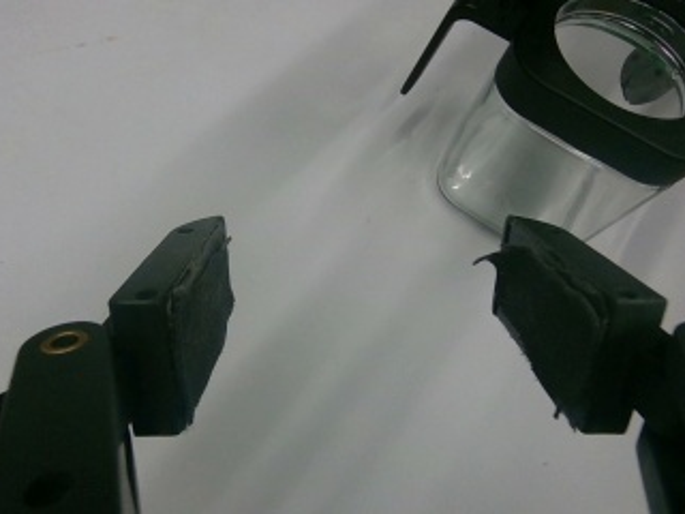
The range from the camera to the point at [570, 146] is 15.5 cm.
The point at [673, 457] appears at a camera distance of 6.6 cm.
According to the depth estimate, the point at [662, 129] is 14.4 cm from the camera.
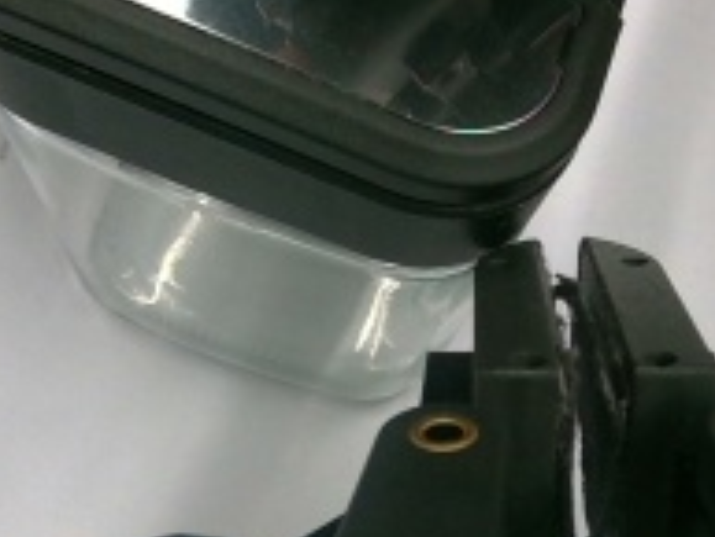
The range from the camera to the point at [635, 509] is 6.1 cm.
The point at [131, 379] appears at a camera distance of 15.8 cm.
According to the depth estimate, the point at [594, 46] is 9.7 cm from the camera.
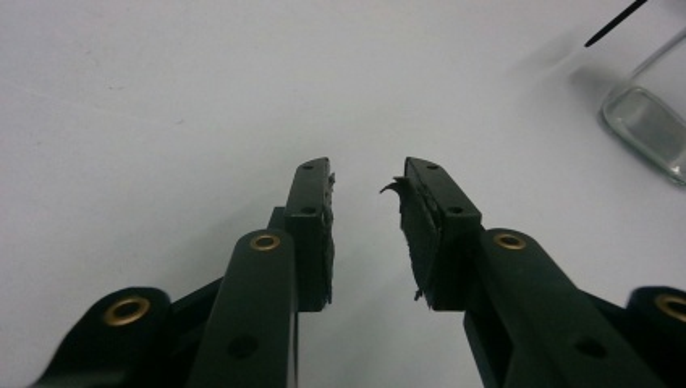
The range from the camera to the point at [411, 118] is 18.4 cm.
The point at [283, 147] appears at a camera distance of 15.7 cm.
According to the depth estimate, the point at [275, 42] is 18.9 cm from the camera.
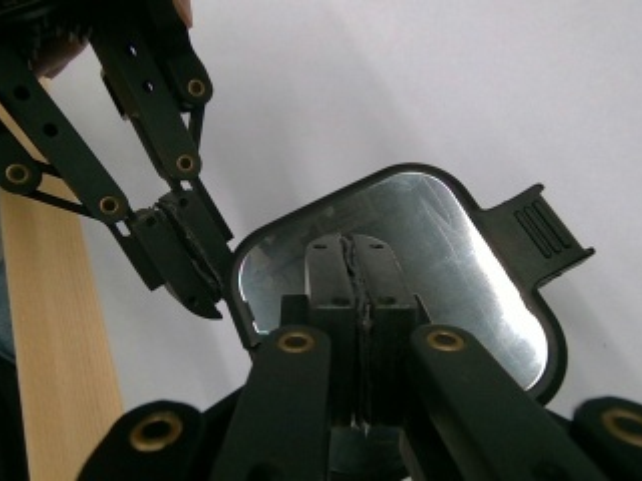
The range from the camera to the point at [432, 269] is 11.7 cm.
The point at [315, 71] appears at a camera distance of 25.6 cm.
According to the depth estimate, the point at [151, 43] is 11.9 cm from the camera.
